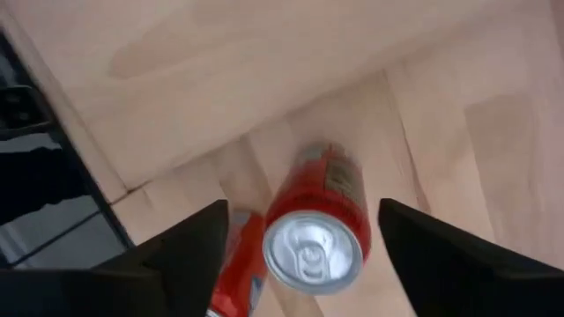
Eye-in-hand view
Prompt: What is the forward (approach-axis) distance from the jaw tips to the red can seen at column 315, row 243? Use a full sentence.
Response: In the pointing direction, the distance still to close between the jaws and the red can seen at column 315, row 243 is 3.0 centimeters.

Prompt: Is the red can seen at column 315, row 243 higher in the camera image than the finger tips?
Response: No.

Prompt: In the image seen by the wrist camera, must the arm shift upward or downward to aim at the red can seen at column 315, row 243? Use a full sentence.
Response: In the gripper's camera frame, the direction toward the red can seen at column 315, row 243 is down.

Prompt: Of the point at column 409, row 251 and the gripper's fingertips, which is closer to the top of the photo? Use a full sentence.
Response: The gripper's fingertips are nearer the top of the photo than the point at column 409, row 251.

